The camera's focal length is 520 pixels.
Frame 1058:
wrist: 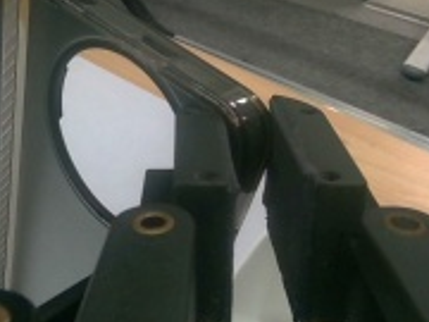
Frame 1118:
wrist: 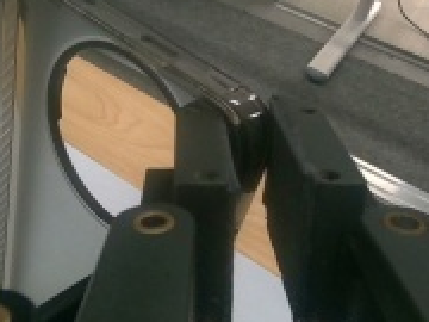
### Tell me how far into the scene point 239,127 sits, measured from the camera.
Roughly 3.7 in from the viewpoint.

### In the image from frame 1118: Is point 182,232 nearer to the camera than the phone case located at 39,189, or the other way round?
Point 182,232 is closest.

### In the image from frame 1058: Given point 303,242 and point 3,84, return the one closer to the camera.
Point 303,242 is closer to the camera.

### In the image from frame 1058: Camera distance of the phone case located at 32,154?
Approximately 6.1 in.

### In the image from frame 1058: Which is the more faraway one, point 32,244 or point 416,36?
Point 416,36 is further away.

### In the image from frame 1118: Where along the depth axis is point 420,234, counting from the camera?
Roughly 2.7 in from the viewpoint.

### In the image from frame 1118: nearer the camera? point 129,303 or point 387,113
Looks like point 129,303.

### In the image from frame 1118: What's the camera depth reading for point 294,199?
Close to 3.2 in.

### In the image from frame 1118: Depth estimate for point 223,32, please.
62.0 in or so.

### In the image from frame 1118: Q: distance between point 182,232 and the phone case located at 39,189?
approx 4.2 in

